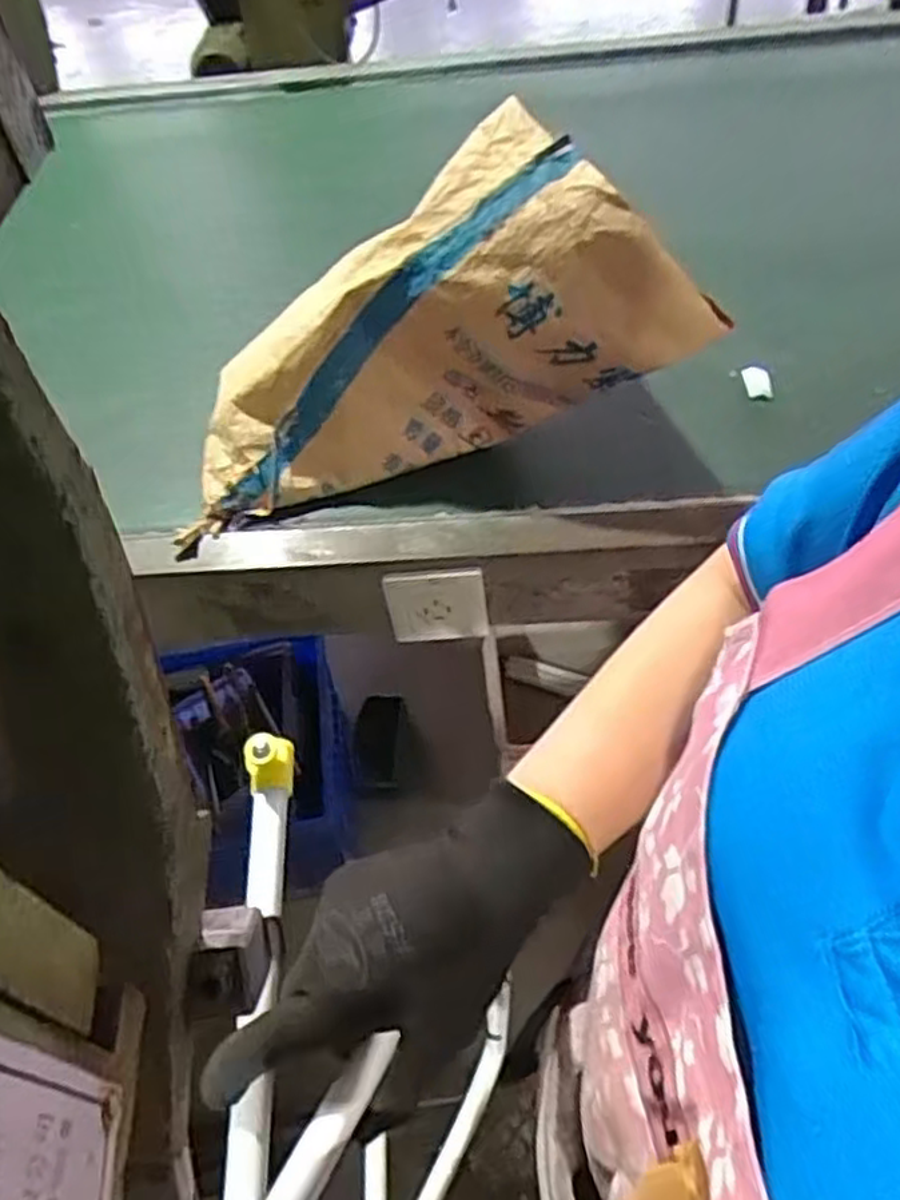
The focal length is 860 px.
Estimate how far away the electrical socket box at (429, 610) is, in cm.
77.8
